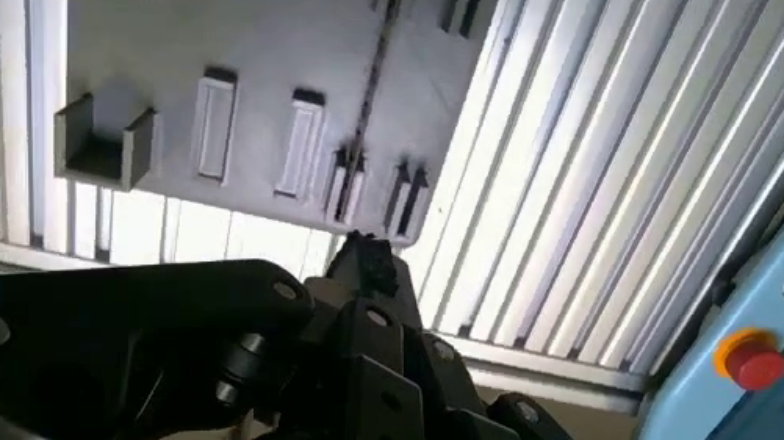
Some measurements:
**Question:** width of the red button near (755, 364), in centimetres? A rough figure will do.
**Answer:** approximately 3cm

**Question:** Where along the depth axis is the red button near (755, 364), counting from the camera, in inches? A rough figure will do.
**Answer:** approximately 14in

